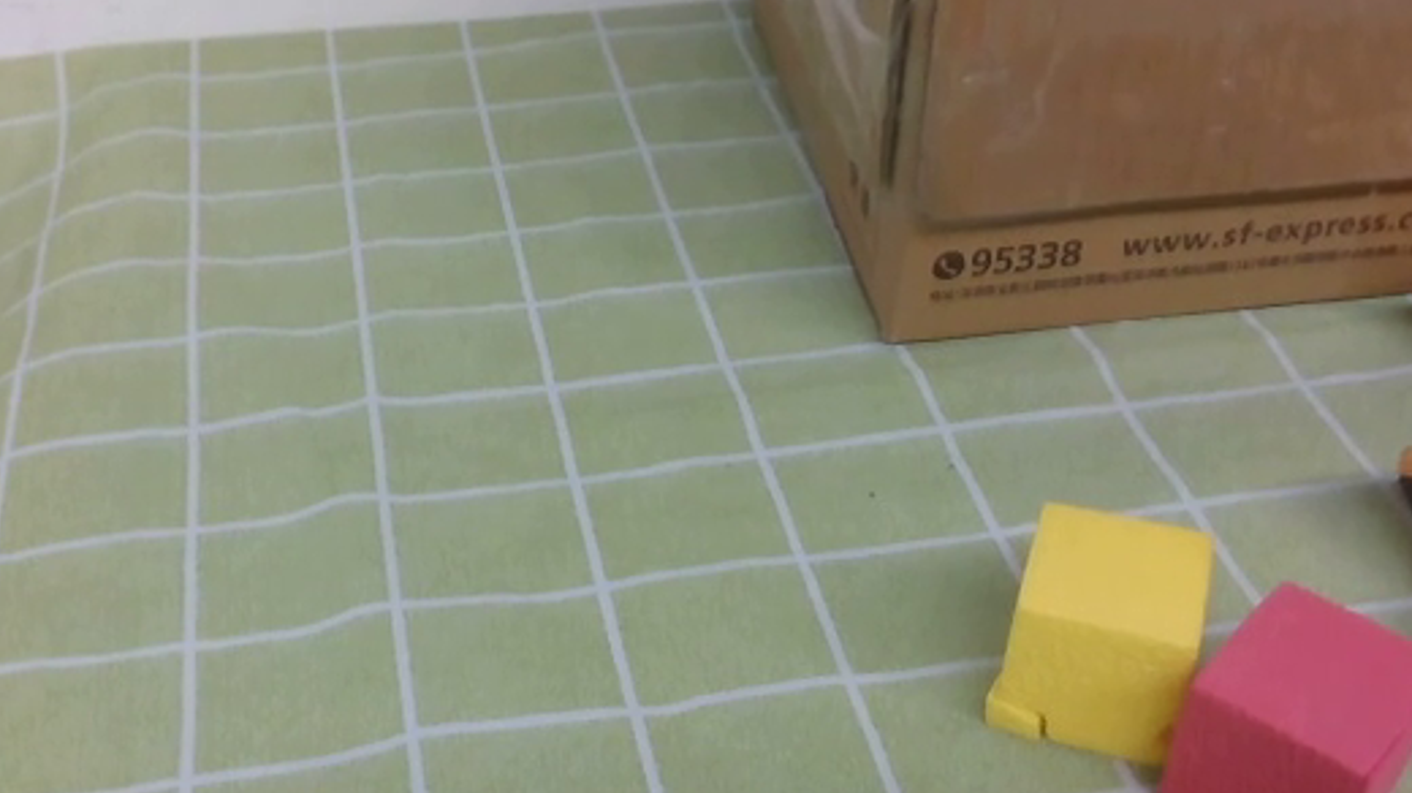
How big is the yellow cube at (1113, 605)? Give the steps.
True size ≈ 5.1 cm
Endpoints: (1073, 744), (1139, 520)
Size in pixels = √((1139 - 1073)² + (744 - 520)²) = 234 px
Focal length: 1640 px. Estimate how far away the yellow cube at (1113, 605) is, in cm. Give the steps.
Distance from the camera = focal length × true size / size in pixels = 1640 × 5.1 / 234 = 35.7 cm
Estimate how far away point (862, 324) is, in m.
0.488
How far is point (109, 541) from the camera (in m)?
0.423
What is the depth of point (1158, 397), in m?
0.456
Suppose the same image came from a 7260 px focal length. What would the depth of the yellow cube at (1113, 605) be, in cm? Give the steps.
Distance from the camera = focal length × true size / size in pixels = 7260 × 5.1 / 234 = 158.2 cm
